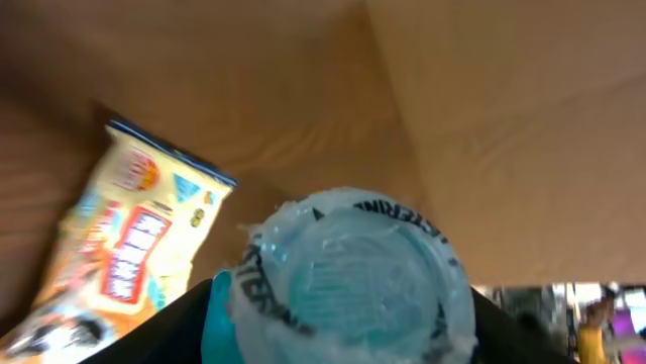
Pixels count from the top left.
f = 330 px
(1) Which one is closer up, the surface at x=401, y=285 or the surface at x=409, y=135?
Solution: the surface at x=401, y=285
(2) Which one is closer up, the surface at x=3, y=267 or the surface at x=485, y=260?
Solution: the surface at x=3, y=267
(3) Which one is closer up, the surface at x=188, y=192 or the surface at x=440, y=181?
Solution: the surface at x=188, y=192
(4) Tell me the distance between the camera and the surface at x=260, y=64.
Solution: 19.7 inches
(5) How far is the surface at x=188, y=192 to the surface at x=3, y=267?
Solution: 5.7 inches
